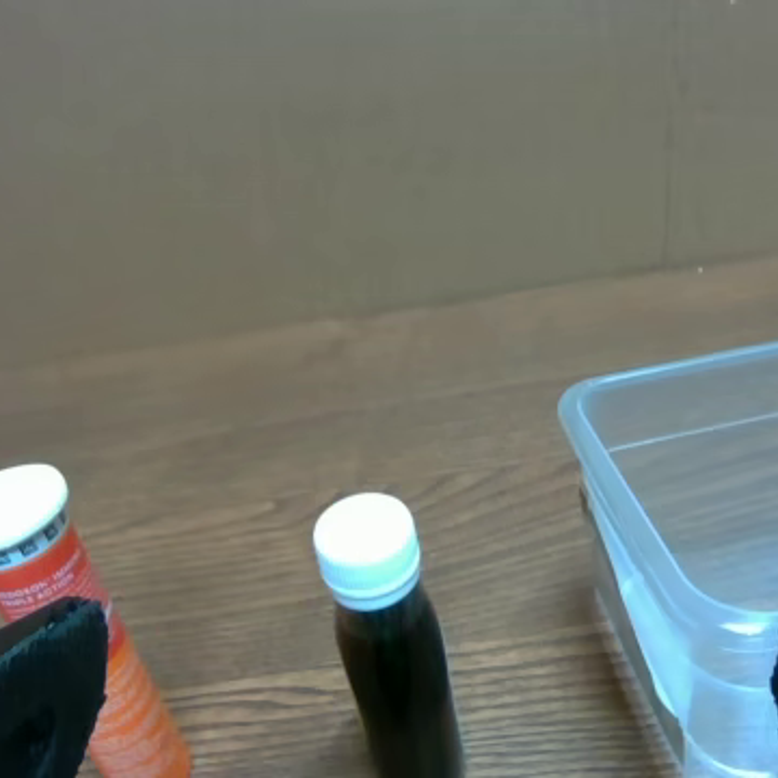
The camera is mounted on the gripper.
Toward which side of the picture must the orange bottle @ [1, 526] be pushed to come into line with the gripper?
right
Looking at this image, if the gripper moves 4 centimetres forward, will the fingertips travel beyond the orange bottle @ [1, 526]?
no
